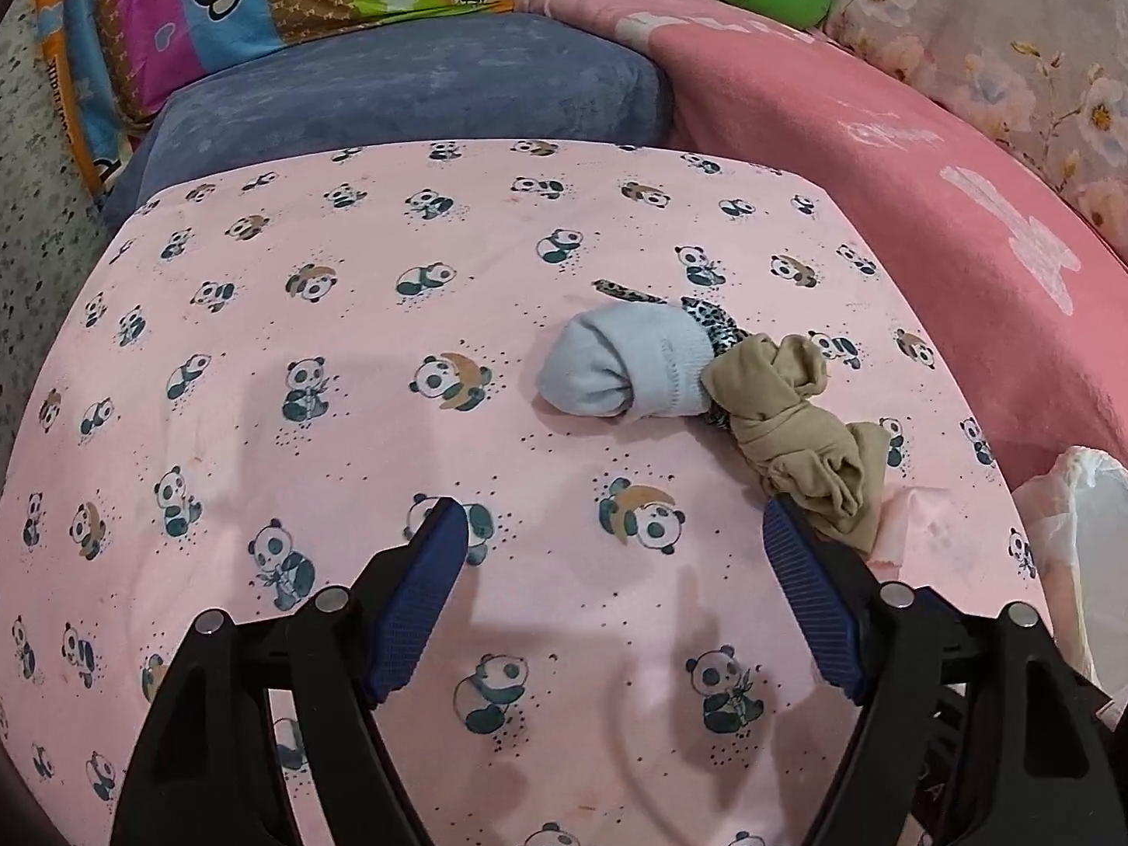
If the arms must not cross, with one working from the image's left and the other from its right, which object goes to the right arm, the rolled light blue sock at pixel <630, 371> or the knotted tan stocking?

The knotted tan stocking.

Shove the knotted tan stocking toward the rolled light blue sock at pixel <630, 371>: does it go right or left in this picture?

Left.

